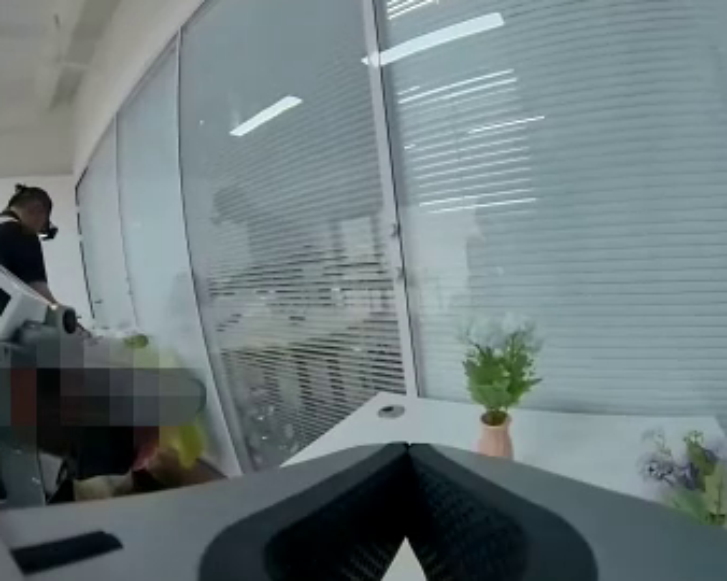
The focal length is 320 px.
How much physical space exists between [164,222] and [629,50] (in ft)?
6.238

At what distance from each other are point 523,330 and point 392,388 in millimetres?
528

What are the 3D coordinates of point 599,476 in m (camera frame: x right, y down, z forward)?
(0.366, 0.303, 0.392)

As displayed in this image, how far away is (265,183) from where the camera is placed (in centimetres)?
104.8

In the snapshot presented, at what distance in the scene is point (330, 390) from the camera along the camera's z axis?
1035mm

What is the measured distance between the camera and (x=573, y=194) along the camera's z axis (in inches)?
21.22

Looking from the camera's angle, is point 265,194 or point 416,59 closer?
point 416,59

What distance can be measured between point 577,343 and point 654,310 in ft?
0.558

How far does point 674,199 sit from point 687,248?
0.097m

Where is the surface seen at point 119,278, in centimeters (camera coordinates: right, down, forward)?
(-187.2, -9.1, 225.7)

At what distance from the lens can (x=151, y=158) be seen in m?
1.587

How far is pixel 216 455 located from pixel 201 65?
6.470 feet

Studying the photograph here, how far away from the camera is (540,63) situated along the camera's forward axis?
1.719ft

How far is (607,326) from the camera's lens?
21.01 inches

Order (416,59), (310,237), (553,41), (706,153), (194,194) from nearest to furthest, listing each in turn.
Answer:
1. (706,153)
2. (553,41)
3. (416,59)
4. (310,237)
5. (194,194)

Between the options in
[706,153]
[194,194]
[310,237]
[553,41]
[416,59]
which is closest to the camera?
[706,153]

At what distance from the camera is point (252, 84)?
102.2 cm

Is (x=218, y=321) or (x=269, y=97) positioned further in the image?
(x=218, y=321)

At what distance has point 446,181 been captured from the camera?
698 millimetres

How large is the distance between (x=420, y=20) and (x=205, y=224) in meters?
1.094

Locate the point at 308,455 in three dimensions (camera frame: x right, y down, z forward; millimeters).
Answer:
(-119, 334, 627)

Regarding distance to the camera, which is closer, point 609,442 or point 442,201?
point 609,442

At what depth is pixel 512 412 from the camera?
0.647 m
